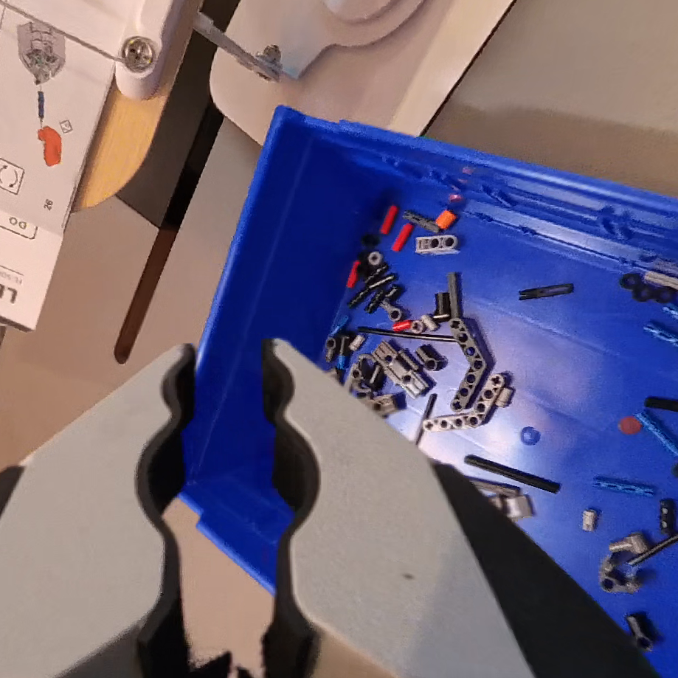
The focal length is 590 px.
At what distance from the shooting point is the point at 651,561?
0.297 meters

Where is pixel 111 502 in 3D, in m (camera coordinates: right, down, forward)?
(-0.033, 0.024, 0.080)

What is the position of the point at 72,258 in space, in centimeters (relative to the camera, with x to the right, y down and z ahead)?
(-24.5, -7.3, 52.0)

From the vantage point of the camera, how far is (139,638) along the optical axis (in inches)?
2.43

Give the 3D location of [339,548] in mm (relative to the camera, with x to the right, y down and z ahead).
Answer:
(0, 28, 78)

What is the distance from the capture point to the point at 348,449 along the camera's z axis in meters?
0.098

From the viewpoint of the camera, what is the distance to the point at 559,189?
22.9cm

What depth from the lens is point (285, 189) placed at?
303mm

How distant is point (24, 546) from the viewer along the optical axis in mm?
71

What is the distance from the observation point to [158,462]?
0.093 metres

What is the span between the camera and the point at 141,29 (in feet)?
0.710

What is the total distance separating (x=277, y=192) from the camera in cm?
29.8
